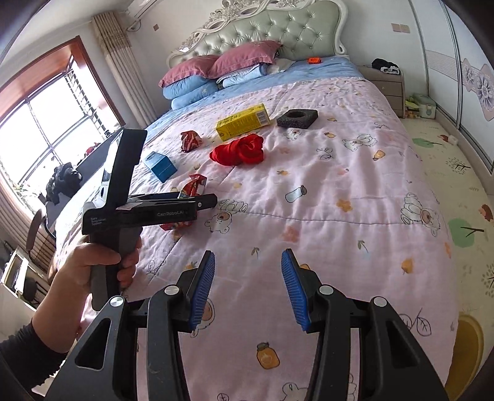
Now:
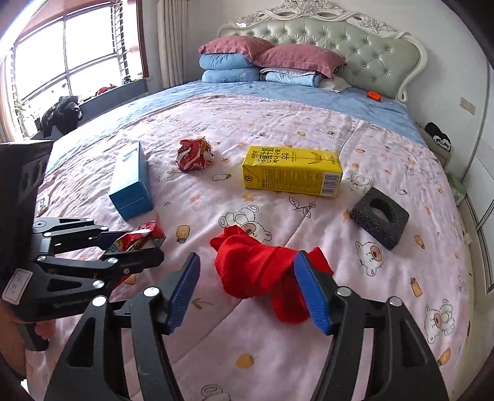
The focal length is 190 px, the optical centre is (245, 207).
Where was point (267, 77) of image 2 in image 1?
[224, 84]
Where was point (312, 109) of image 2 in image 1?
[258, 91]
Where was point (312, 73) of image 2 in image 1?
[257, 65]
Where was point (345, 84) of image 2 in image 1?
[289, 62]
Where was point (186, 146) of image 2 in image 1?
[184, 134]
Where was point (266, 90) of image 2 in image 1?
[225, 94]
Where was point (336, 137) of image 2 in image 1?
[273, 100]
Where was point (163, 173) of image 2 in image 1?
[176, 158]
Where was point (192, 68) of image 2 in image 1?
[160, 102]
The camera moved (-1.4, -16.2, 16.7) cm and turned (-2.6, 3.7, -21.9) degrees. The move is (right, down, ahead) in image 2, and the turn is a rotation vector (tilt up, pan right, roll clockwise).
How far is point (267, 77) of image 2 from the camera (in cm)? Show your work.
Match in image 1: (224, 84)
Lens distortion: too large to triangulate
Depth by eye: about 119.0 cm
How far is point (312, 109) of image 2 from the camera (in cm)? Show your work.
Match in image 1: (258, 91)
Lens distortion: too large to triangulate
Depth by eye: about 50.2 cm
